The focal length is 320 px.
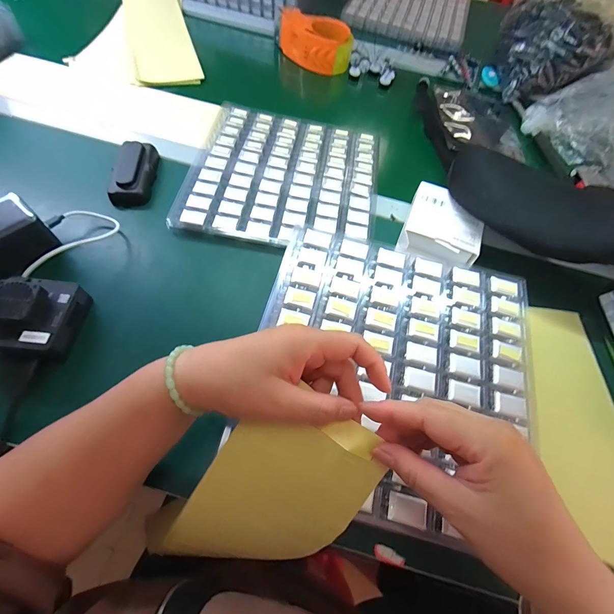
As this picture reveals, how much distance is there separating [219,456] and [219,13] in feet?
2.974

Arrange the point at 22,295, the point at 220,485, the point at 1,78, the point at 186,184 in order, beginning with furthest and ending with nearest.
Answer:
1. the point at 1,78
2. the point at 186,184
3. the point at 22,295
4. the point at 220,485

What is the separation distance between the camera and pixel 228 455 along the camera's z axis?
9.81 inches

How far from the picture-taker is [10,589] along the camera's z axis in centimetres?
19.7

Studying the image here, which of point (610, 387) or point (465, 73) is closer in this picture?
point (610, 387)

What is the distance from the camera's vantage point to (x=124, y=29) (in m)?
0.631

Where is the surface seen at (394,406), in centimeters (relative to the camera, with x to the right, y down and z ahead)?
(5.8, 6.5, 21.4)

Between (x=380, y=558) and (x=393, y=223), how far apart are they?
1.265 feet

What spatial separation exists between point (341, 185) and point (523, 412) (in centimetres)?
35.3

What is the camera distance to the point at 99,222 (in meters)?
0.422

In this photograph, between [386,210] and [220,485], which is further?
[386,210]

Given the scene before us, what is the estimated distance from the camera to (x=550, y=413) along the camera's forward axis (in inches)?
16.42

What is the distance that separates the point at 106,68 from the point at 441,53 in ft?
2.195

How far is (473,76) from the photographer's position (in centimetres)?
66.2

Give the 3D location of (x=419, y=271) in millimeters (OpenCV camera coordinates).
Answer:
(125, -39, 361)

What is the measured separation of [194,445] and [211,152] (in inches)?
15.61

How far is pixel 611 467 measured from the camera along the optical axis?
1.163 feet

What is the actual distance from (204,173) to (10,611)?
0.454 meters

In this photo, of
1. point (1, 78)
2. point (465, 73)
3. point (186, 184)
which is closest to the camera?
point (186, 184)

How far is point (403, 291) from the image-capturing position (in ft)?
1.136

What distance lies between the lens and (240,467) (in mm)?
251

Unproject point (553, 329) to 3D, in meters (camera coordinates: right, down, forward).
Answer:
(0.329, 0.030, 0.434)

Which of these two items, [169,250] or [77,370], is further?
[169,250]
